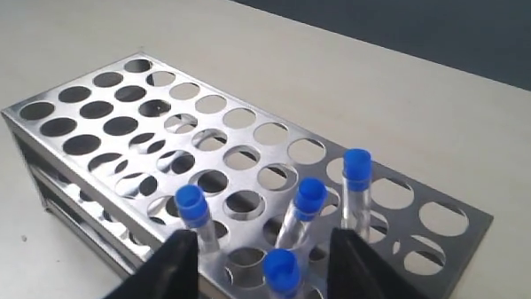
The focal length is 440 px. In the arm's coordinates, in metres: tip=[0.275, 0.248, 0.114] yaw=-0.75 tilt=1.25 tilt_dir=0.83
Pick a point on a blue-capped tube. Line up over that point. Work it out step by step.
Blue-capped tube: at (357, 161)
Going straight down, the gripper lands: below the image
Offset right in the image ≈ 0.038 m
Offset up in the image ≈ 0.062 m
Image right, in the arm's axes = (cos(yaw), sin(yaw)) = (cos(-0.75), sin(-0.75)) = (0.732, -0.682)
Image up, in the arm's axes = (-sin(yaw), cos(yaw)) = (0.682, 0.732)
Move = offset right × image right + offset up × image up = 0.038 × (0.732, -0.682) + 0.062 × (0.682, 0.732) = (0.070, 0.019) m
Target = tip + move = (0.275, 0.248) + (0.070, 0.019) = (0.345, 0.267) m
Distance to move = √(0.070² + 0.019²) = 0.073 m
Lined up before moving (within 0.02 m)? 0.073 ≥ 0.02, so no
